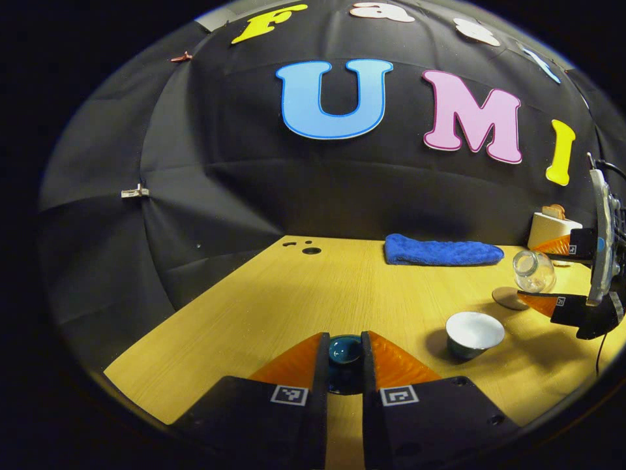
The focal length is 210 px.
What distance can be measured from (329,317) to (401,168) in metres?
0.481

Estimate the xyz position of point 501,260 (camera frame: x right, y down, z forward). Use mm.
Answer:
(550, 86, 420)

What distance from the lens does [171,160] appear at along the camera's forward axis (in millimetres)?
501

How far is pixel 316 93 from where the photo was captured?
1.507ft

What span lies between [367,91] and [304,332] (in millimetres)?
654

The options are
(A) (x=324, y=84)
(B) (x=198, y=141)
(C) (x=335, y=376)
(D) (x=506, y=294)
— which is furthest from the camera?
(B) (x=198, y=141)

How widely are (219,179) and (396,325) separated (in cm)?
68.6

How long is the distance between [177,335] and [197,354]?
60mm

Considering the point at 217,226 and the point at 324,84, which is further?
the point at 217,226

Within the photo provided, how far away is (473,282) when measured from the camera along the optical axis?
34.8cm

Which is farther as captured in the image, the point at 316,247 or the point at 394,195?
the point at 316,247

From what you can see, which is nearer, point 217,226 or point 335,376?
point 335,376

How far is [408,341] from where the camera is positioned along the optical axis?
224 mm

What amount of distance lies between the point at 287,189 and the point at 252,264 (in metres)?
0.282

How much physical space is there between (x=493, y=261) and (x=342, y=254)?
0.443m

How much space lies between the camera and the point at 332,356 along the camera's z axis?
0.107 metres

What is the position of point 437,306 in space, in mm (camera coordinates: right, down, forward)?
(214, 144, 294)

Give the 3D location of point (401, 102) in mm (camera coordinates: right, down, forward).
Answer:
(231, -427, 431)

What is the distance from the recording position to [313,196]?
0.630 meters

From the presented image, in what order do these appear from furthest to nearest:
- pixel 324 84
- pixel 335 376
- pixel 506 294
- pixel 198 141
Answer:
pixel 198 141 → pixel 324 84 → pixel 506 294 → pixel 335 376

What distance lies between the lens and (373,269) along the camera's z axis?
469 mm

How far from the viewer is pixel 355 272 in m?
0.461

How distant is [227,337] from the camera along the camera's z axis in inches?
9.44
